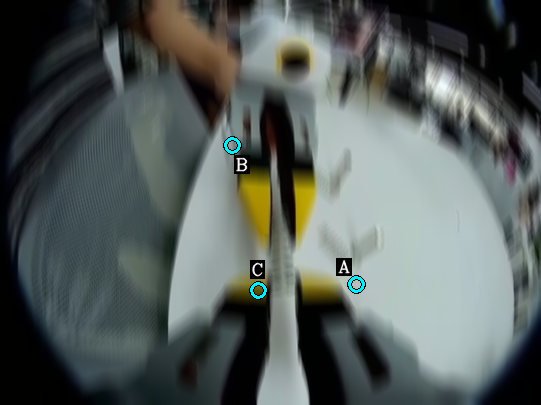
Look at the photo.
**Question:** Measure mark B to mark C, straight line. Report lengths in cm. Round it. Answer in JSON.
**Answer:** {"answer_cm": 10}

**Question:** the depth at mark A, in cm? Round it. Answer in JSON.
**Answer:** {"answer_cm": 19}

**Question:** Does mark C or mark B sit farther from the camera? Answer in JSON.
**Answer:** {"answer": "mark B"}

